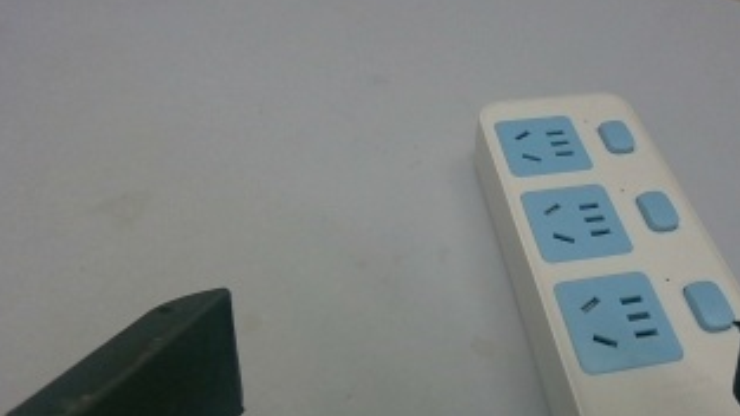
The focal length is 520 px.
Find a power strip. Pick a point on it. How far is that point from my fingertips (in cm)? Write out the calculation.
Where the fingertips would meet: at (481, 303), depth ≈ 11.2 cm
Power strip: at (604, 284), depth ≈ 17.5 cm
Forward = object depth - fingertip depth = 17.5 - 11.2 = 6.3 cm
Right of the fingertips ≈ 4.7 cm
Down from the fingertips ≈ -0.3 cm
Distance = √(forward² + right² + down²) = √(6.3² + 4.7² + (-0.3)²) = 7.9 cm
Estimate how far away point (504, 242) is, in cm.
20.7
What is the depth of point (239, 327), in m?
0.193
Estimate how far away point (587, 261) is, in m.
0.180
